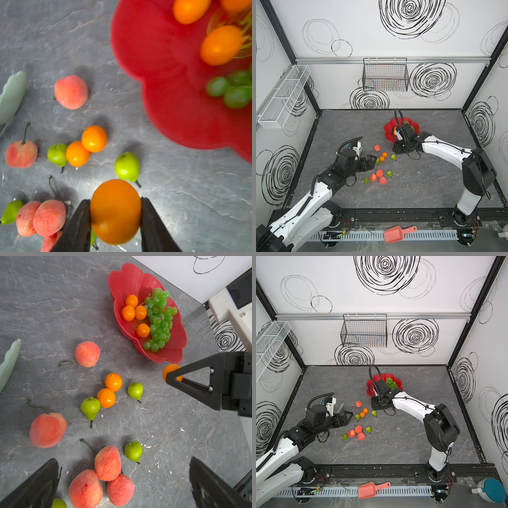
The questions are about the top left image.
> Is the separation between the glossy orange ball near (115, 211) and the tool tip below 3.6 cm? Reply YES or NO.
YES
